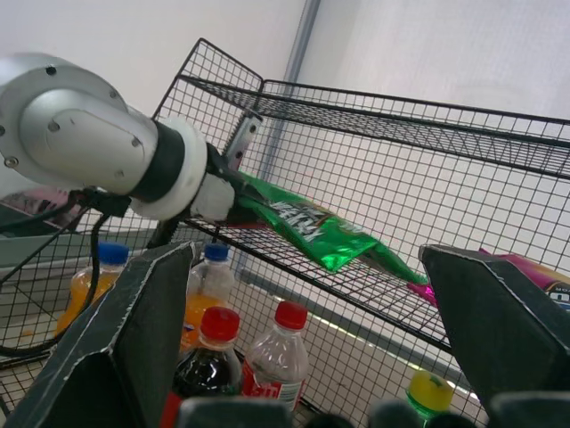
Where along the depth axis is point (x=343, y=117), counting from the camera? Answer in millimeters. 305 millimeters
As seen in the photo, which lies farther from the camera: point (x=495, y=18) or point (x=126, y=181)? Point (x=495, y=18)
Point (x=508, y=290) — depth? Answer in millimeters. 68 millimeters
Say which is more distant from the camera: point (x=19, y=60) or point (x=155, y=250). Point (x=19, y=60)
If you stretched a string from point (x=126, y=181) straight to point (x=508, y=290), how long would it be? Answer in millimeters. 196 millimeters
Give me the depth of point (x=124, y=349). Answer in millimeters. 61 millimeters
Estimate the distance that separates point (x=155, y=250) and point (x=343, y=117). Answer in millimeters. 250 millimeters
